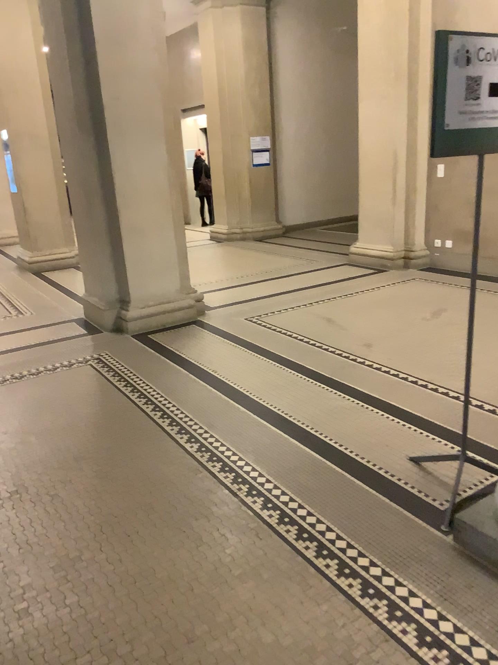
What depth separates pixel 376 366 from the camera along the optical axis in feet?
12.6

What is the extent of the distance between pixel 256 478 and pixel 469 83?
1879 millimetres

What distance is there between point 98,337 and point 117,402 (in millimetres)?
1486

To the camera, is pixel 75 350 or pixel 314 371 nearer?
pixel 314 371

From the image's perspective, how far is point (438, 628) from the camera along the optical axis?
5.69 ft

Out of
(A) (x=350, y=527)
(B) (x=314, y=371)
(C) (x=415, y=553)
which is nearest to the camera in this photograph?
(C) (x=415, y=553)

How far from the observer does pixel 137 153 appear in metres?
4.82

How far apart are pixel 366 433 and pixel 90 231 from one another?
10.6ft

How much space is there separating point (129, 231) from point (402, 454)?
326 centimetres

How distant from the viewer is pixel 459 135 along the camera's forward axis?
2023mm

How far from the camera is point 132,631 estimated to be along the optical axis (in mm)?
1798

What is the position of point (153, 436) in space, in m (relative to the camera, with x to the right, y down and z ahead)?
(-0.53, 0.63, 3.10)

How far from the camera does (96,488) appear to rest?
2.62 m

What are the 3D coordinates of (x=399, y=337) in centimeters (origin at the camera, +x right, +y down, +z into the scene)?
(119, 10, 433)

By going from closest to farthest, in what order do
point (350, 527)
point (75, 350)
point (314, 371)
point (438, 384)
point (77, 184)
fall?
point (350, 527) → point (438, 384) → point (314, 371) → point (75, 350) → point (77, 184)

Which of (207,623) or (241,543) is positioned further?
(241,543)

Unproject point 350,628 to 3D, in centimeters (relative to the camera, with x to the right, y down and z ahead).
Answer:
(33, 97, 176)

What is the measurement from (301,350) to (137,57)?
2.81 metres

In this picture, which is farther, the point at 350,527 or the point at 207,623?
the point at 350,527

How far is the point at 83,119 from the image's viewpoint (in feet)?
15.8

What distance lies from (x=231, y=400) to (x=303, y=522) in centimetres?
131

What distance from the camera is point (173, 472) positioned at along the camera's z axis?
272cm

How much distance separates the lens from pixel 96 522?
2.37 meters
